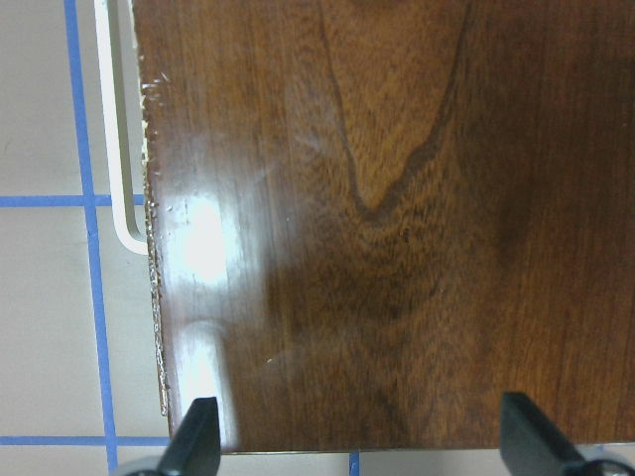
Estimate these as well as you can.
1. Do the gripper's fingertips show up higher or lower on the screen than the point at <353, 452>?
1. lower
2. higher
2
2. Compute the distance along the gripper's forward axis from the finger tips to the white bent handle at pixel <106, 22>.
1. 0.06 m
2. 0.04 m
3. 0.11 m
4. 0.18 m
3
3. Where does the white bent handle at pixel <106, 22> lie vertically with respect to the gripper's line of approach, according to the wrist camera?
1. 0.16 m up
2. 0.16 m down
1
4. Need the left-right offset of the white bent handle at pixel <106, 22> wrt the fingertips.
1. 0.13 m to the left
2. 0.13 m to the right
1
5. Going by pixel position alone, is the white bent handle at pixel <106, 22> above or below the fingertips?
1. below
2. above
2
